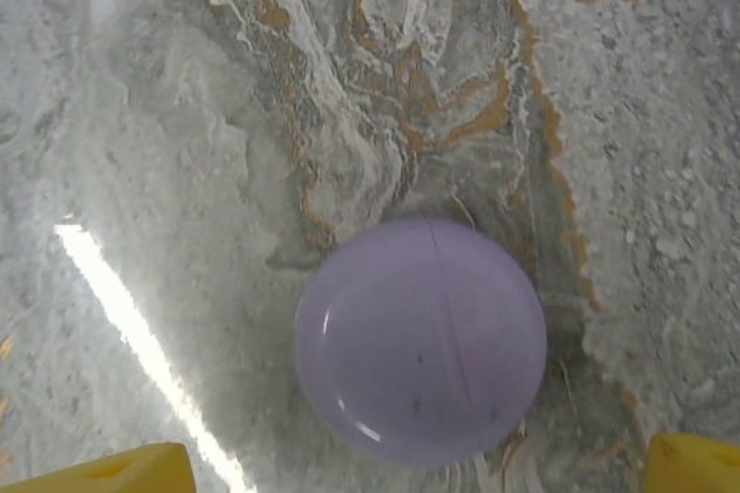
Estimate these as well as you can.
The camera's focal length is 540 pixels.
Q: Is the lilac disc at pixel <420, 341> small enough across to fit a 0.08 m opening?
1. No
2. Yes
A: 2.
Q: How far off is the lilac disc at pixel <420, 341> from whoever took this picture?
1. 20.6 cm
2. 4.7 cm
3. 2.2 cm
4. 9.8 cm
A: 4.
